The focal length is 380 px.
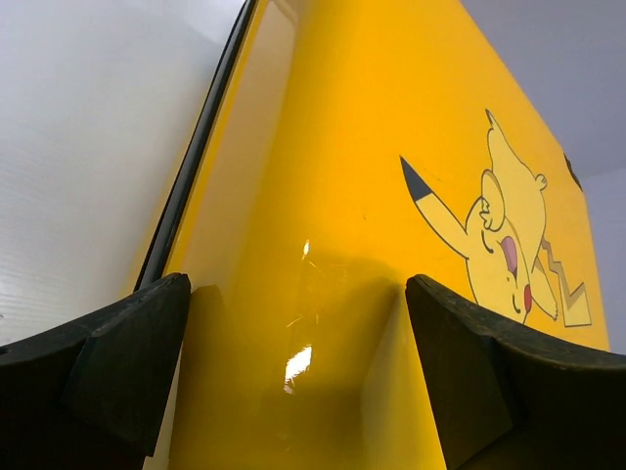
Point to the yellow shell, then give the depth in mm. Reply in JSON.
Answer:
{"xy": [391, 176], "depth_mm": 167}

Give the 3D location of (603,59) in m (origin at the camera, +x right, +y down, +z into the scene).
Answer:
(0.422, -0.259, 0.553)

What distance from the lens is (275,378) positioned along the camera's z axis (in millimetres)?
118

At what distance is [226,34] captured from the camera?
1.353 feet

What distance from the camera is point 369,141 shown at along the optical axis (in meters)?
0.161

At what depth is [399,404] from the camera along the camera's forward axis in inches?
5.54

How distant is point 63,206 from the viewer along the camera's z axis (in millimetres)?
271

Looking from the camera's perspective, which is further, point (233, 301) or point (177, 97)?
point (177, 97)

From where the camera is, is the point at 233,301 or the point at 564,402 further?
the point at 233,301

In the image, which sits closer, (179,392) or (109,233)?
(179,392)

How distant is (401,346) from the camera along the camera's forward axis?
0.147 meters

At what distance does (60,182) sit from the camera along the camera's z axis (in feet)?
0.896

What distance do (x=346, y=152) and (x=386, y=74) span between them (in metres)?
0.056

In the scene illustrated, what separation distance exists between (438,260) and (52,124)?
0.930ft

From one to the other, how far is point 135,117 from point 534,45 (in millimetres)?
549

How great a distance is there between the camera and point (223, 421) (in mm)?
114

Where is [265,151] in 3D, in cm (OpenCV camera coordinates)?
(-1.8, -3.2, 14.4)

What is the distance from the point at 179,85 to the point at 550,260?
0.351 meters
